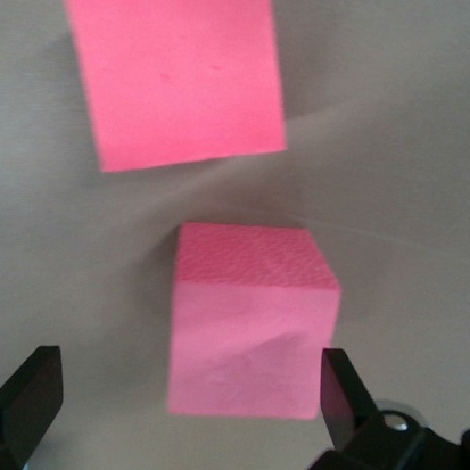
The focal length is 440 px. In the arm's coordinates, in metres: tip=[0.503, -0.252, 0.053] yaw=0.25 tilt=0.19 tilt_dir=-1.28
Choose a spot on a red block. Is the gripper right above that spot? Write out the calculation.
Red block: at (249, 321)
Spot straight below the gripper: (191, 368)
Error right in the image: about 0.023 m
Error up in the image: about 0.020 m
Image right, in the arm's axes = (cos(yaw), sin(yaw)) = (cos(0.25), sin(0.25)) = (0.969, 0.247)
Image up, in the arm's axes = (-sin(yaw), cos(yaw)) = (-0.247, 0.969)
Move = error right * image right + error up * image up = 0.023 * (0.969, 0.247) + 0.020 * (-0.247, 0.969) = (0.017, 0.025) m
Goal = tip + move = (0.503, -0.252) + (0.017, 0.025) = (0.520, -0.227) m
Distance to move = sqrt(0.017^2 + 0.025^2) = 0.030 m
Lined up (within 0.02 m)? 0.030 >= 0.02, so no
